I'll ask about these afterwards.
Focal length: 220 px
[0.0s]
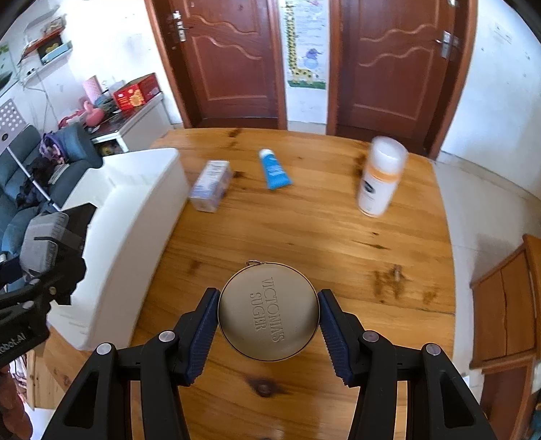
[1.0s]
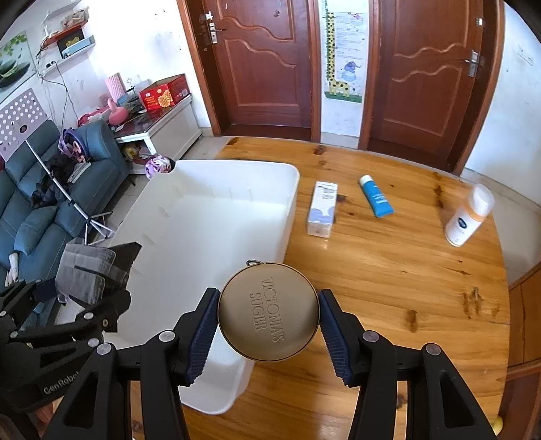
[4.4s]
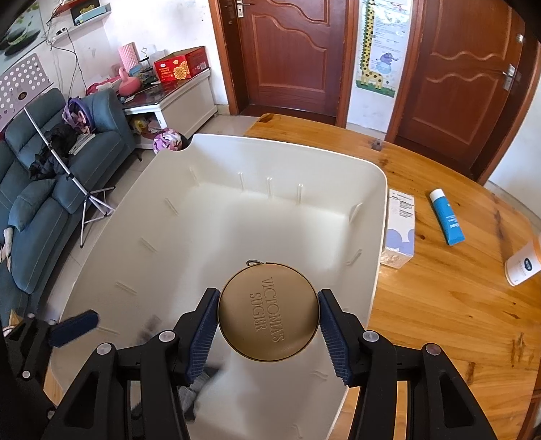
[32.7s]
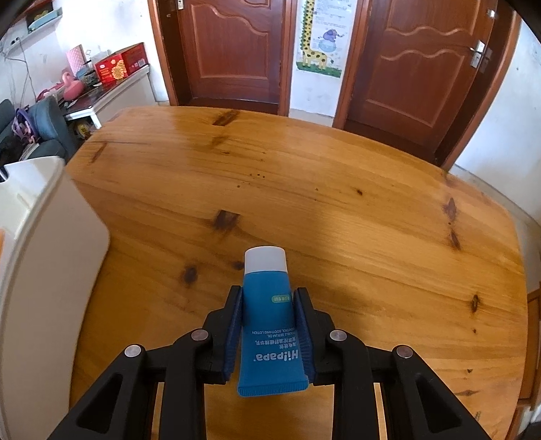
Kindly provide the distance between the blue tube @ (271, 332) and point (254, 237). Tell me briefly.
It's about 7.7 centimeters.

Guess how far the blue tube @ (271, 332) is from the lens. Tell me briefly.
I'd say 9.3 centimeters.

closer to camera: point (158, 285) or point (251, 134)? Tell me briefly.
Point (158, 285) is closer.

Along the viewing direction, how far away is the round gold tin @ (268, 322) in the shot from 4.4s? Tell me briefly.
About 10.0 centimeters from the camera.

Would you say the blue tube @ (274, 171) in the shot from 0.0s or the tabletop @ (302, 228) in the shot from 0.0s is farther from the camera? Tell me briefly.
It's the blue tube.

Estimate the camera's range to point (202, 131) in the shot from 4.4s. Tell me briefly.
Roughly 158.0 centimeters from the viewpoint.

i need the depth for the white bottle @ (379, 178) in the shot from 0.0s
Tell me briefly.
Estimated at 24.7 centimeters.

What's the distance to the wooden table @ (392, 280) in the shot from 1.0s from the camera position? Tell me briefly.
Approximately 27.2 centimeters.

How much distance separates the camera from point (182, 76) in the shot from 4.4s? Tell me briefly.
Point (182, 76) in the shot from 4.4s sits about 123.0 centimeters away.

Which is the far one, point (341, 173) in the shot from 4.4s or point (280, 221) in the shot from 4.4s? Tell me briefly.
Looks like point (280, 221) in the shot from 4.4s.

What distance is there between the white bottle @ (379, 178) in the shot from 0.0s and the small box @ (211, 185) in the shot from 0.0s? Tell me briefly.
Roughly 23.5 centimeters in a straight line.

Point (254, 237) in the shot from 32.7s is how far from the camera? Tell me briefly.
The camera is 15.8 centimeters from point (254, 237) in the shot from 32.7s.

